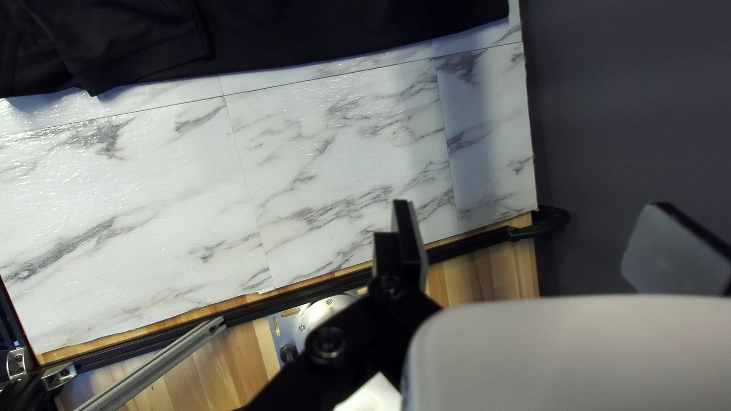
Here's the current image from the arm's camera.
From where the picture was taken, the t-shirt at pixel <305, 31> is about 53 centimetres away.
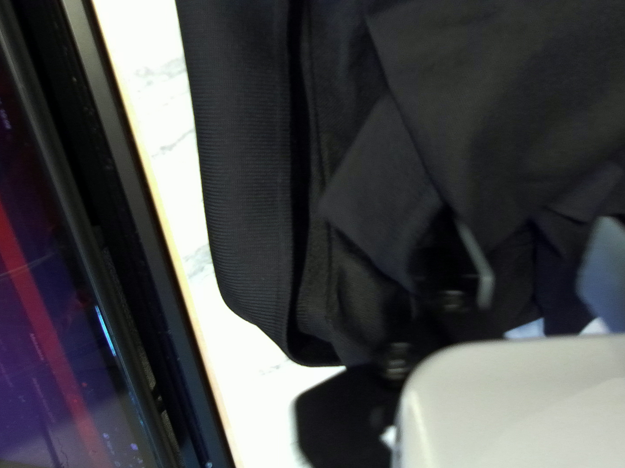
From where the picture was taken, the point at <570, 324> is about 21 centimetres away.
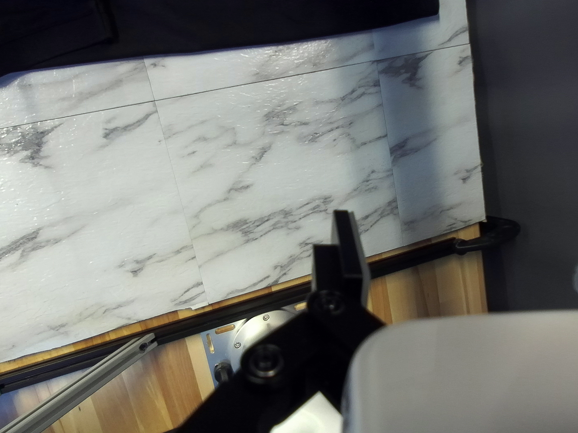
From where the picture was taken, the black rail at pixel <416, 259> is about 65 centimetres away.
